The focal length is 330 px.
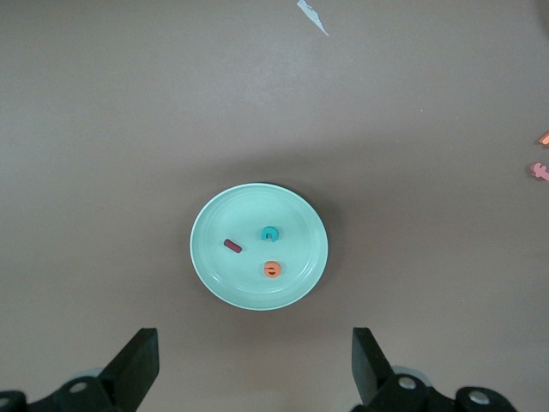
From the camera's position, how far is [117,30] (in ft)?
1.382

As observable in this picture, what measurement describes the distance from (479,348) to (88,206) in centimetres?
66.4

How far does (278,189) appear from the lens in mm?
455

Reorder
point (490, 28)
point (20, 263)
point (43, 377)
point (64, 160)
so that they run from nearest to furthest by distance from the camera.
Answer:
1. point (490, 28)
2. point (64, 160)
3. point (20, 263)
4. point (43, 377)

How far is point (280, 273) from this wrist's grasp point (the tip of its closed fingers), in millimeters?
339

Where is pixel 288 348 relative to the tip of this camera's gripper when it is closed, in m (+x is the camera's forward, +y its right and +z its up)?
(0.391, 0.029, -0.169)

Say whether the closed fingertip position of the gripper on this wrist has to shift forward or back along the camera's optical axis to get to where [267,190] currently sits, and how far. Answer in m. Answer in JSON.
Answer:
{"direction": "forward", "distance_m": 0.299}

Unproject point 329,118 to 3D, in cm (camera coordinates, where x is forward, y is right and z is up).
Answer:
(44.8, 7.1, 12.4)

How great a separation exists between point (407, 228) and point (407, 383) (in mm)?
418

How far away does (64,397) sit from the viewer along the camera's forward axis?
98mm

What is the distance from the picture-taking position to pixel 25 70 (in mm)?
437

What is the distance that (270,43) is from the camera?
1.388ft

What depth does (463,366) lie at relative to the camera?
561 millimetres

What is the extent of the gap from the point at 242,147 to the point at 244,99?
0.063 metres

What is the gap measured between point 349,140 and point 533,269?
0.353m

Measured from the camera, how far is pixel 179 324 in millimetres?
545

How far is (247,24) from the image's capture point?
1.368ft

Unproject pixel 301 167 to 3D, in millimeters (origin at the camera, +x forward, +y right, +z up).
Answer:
(469, 34, 59)

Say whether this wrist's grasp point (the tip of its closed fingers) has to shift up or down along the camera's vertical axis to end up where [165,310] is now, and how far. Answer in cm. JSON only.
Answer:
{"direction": "down", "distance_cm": 10.1}

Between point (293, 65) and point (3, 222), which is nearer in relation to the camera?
point (293, 65)

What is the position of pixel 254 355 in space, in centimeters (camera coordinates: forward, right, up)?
(56.0, -3.9, -24.7)

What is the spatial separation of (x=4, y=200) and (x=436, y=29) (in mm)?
645

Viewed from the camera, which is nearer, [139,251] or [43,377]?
[139,251]

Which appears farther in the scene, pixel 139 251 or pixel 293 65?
pixel 139 251

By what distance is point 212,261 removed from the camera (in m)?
0.500

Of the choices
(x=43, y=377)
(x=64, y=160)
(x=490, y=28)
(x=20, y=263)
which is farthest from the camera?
(x=43, y=377)

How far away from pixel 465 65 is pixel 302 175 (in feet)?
0.833
